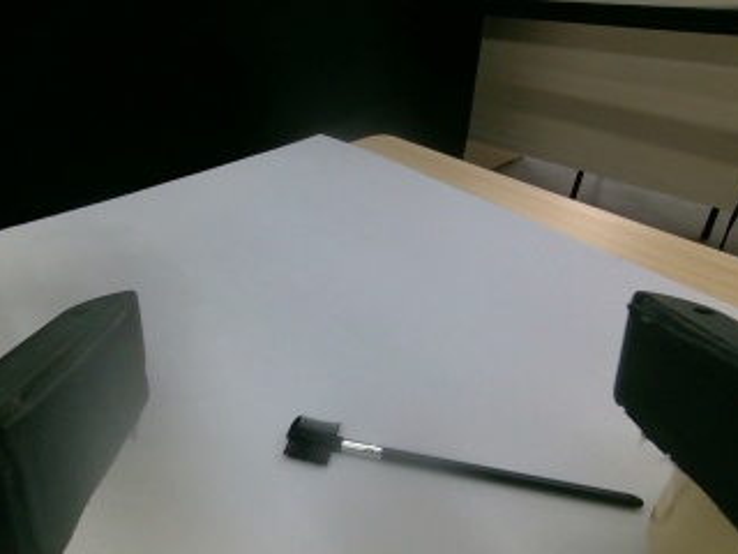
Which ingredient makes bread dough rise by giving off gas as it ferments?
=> Yeast
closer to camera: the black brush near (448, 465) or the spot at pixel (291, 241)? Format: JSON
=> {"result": "black brush near (448, 465)"}
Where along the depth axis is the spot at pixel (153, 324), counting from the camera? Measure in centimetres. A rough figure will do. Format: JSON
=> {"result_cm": 33}
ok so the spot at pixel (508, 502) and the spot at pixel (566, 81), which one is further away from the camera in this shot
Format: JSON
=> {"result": "spot at pixel (566, 81)"}
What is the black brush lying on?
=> The black brush is lying on a flat white surface.
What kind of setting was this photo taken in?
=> Indoors, at a table
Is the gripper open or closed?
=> The gripper is open.
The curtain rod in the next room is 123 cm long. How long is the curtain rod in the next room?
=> 123 cm
